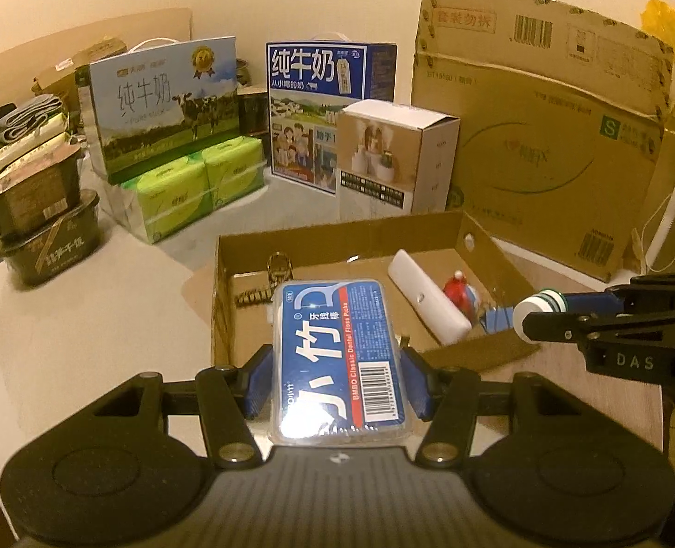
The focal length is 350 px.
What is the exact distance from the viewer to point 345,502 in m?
0.048

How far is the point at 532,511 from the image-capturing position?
40 mm

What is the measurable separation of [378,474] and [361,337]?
0.090 metres

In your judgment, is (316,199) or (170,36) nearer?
(316,199)

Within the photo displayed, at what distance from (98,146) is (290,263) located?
365 millimetres

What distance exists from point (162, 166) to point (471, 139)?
1.621 feet

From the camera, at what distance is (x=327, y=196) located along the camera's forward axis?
0.619 metres

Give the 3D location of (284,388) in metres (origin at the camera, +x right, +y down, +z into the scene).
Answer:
(-0.021, 0.045, 0.129)

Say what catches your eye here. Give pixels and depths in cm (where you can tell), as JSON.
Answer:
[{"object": "blue-labelled floss pick case", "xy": [339, 360], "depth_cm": 13.7}, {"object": "white case", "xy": [429, 300], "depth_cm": 36.8}, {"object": "open cardboard box", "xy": [223, 308]}]

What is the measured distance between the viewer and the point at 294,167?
0.649m

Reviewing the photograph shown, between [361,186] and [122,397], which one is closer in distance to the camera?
[122,397]

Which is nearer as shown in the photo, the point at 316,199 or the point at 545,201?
the point at 545,201

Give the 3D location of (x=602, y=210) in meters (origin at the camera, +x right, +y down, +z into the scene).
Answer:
(0.391, -0.092, 0.395)

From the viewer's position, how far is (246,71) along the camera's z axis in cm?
130.5

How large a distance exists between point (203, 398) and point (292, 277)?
33.1 centimetres

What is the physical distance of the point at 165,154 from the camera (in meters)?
0.500

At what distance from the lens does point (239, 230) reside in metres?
0.525

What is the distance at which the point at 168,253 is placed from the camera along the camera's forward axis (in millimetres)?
473
